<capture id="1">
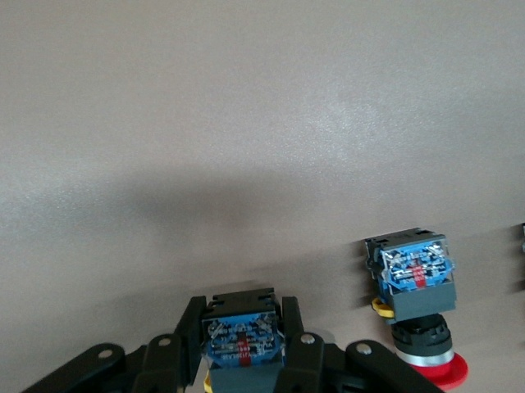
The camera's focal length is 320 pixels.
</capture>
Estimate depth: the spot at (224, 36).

6.6 in.

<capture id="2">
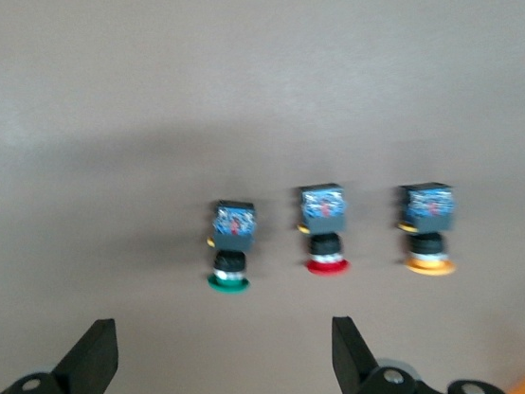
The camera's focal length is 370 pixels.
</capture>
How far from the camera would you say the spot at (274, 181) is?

13.0 in.

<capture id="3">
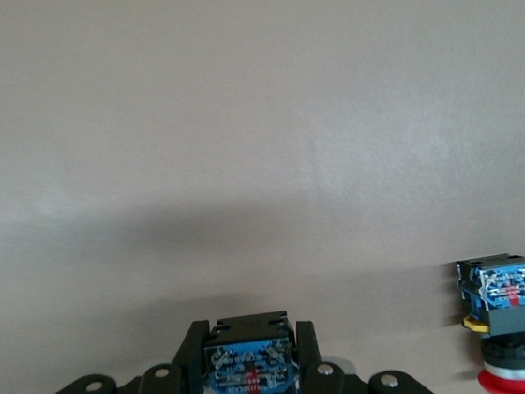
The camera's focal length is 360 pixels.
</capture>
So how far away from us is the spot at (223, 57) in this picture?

8.8 in.

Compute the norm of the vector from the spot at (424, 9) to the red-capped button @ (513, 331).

7.5 in.

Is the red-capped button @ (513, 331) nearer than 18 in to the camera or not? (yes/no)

Yes.

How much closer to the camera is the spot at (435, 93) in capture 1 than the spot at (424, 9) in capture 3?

1.7 in.

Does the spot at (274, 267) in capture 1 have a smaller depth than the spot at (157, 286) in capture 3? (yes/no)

Yes.

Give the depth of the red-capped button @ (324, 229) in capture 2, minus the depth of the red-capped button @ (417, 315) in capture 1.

6.2 in.

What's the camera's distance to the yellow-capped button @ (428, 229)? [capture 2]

12.5 in.

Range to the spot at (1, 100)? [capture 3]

9.1 in.

